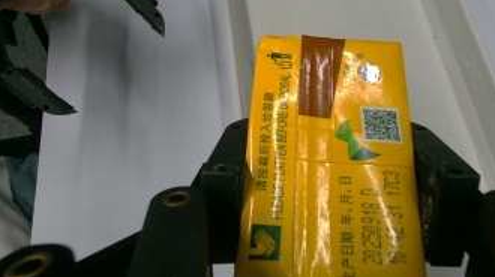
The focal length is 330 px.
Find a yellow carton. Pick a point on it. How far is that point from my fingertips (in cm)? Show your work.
Where the fingertips would meet: at (317, 137), depth: about 11.2 cm
Yellow carton: at (330, 237), depth: about 7.3 cm
Forward = object depth - fingertip depth = 7.3 - 11.2 = -3.9 cm
Right of the fingertips: about 0.0 cm
Down from the fingertips: about 2.0 cm
Distance = sqrt(forward^2 + right^2 + down^2) = sqrt((-3.9)^2 + 0.0^2 + 2.0^2) = 4.4 cm
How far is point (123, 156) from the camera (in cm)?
26.6
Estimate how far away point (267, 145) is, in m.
0.081
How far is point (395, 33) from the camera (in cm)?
31.0
